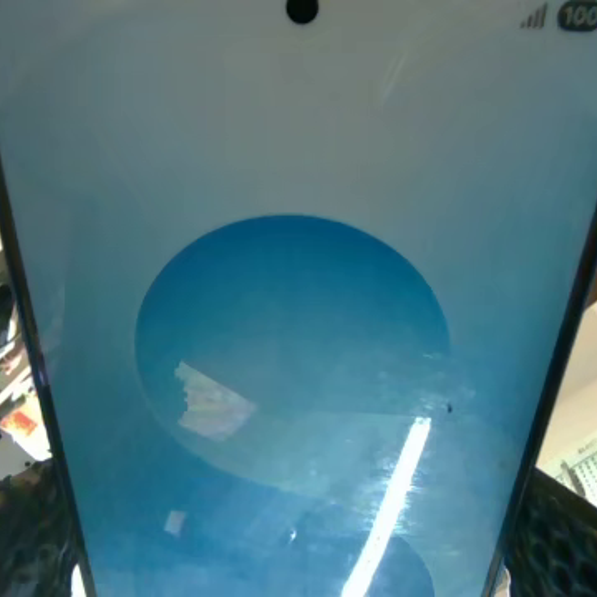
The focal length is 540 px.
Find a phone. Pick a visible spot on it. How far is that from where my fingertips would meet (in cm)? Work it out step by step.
Where the fingertips would meet: pixel (299, 490), depth: about 9.5 cm
Phone: pixel (305, 176), depth: about 6.9 cm
Ahead = object depth - fingertip depth = 6.9 - 9.5 = -2.6 cm
Right of the fingertips: about 0.1 cm
Down from the fingertips: about -5.0 cm
Distance = sqrt(ahead^2 + right^2 + down^2) = sqrt((-2.6)^2 + 0.1^2 + (-5.0)^2) = 5.6 cm
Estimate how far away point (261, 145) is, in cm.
6.8
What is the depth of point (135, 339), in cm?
7.9
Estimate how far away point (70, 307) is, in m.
0.077
